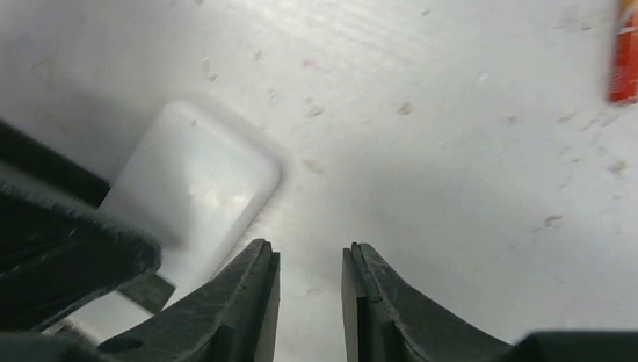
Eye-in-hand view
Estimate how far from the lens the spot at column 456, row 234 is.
Approximately 21.4 centimetres

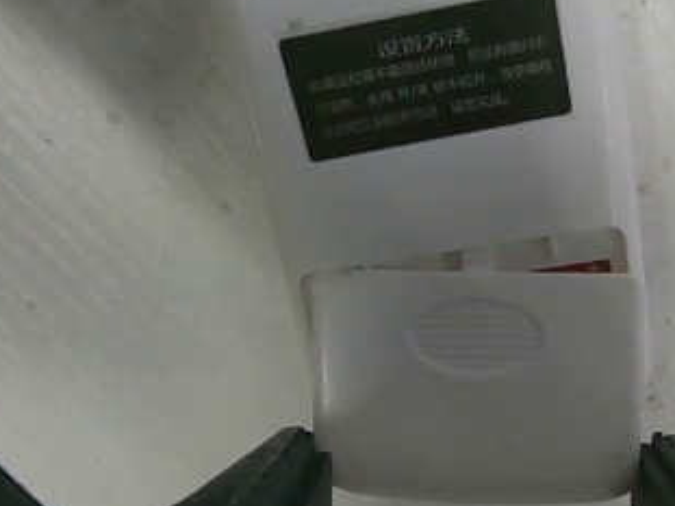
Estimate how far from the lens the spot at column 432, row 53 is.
Approximately 12.7 centimetres

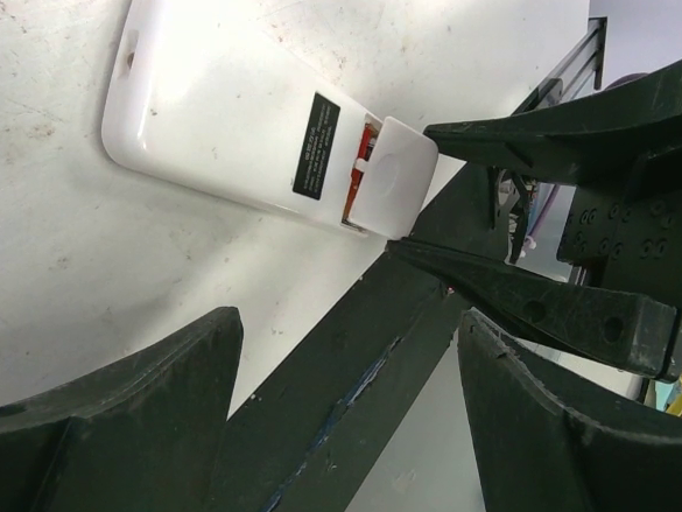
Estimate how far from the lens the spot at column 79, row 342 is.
Approximately 14.8 centimetres

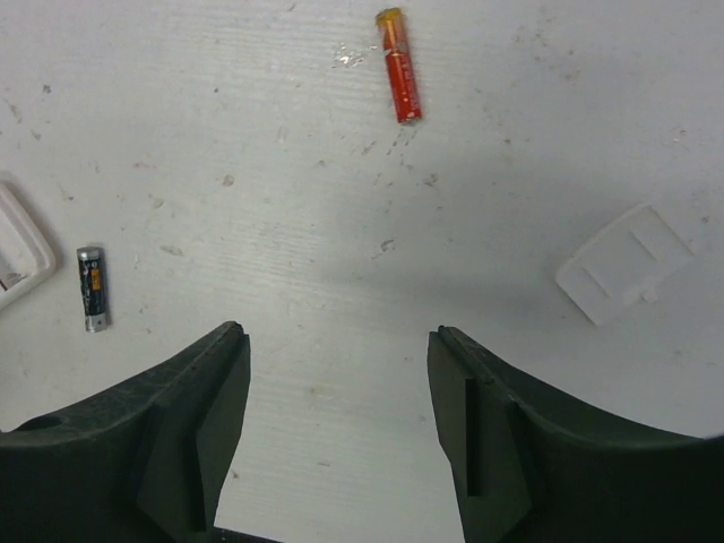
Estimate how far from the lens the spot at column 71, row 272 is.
Approximately 24.1 centimetres

